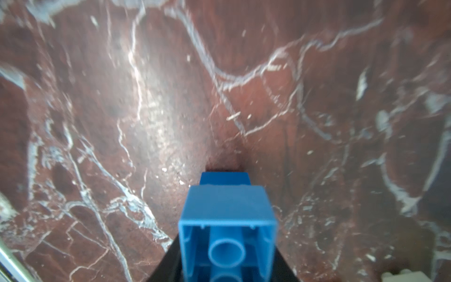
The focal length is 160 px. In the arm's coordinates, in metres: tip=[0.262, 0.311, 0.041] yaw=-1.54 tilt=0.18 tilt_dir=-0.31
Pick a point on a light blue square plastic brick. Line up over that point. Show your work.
Light blue square plastic brick: at (228, 220)
Spot straight below the gripper: (220, 198)
Offset right in the image ≈ -0.001 m
Offset up in the image ≈ 0.038 m (measured in the arm's xy plane; from this camera angle, the point appears below the landing spot)
Image right, in the arm's axes = (cos(yaw), sin(yaw)) = (cos(-1.54), sin(-1.54)) = (0.031, -1.000)
Image up, in the arm's axes = (-sin(yaw), cos(yaw)) = (1.000, 0.031)
Move = offset right · image right + offset up · image up = -0.001 · (0.031, -1.000) + 0.038 · (1.000, 0.031) = (0.038, 0.002) m
Target = tip + move = (0.262, 0.311) + (0.038, 0.002) = (0.300, 0.313) m
Distance to move = √(0.038² + 0.002²) = 0.038 m
Lined up before the move (within 0.02 m)? 0.038 ≥ 0.02, so no
